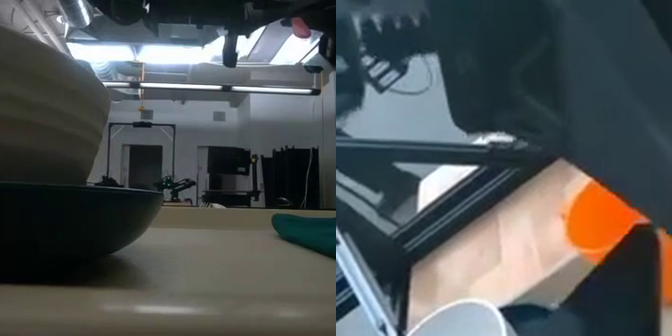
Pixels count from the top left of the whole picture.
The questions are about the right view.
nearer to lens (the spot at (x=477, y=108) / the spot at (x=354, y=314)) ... the spot at (x=477, y=108)
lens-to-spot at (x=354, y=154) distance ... 73 cm
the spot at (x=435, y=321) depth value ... 54 cm
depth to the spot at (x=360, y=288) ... 76 cm
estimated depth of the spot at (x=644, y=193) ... 8 cm
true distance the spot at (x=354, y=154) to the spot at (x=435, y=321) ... 27 cm
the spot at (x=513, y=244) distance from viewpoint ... 70 cm
